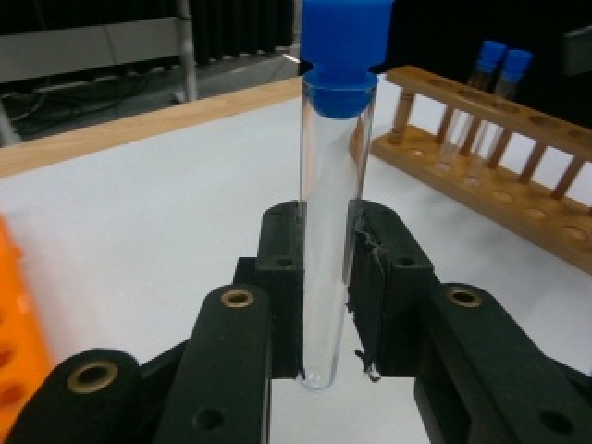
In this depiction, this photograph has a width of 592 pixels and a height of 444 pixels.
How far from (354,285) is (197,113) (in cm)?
46.1

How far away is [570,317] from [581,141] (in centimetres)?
12.3

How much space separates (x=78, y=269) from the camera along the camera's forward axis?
0.269m

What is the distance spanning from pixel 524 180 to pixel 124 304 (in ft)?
1.140

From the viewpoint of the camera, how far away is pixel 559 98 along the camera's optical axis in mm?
901

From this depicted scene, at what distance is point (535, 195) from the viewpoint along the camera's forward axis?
35.5cm

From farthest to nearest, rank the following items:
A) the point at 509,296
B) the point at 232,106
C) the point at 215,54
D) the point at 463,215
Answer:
the point at 215,54
the point at 232,106
the point at 463,215
the point at 509,296

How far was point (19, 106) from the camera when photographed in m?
1.732

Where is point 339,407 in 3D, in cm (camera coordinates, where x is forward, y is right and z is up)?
(21.0, 2.3, -9.7)

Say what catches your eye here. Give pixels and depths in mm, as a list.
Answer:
- blue-capped tube [332, 211]: 76 mm

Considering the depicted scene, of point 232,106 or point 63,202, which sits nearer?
point 63,202

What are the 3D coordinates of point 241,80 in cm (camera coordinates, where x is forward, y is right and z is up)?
(217.1, -29.7, 76.7)

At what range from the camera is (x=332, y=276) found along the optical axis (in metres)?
0.085

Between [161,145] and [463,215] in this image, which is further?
[161,145]

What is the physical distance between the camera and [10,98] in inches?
69.56

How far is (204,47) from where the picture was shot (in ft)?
7.263

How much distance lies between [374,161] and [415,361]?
1.125ft

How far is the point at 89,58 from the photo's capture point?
152.7cm
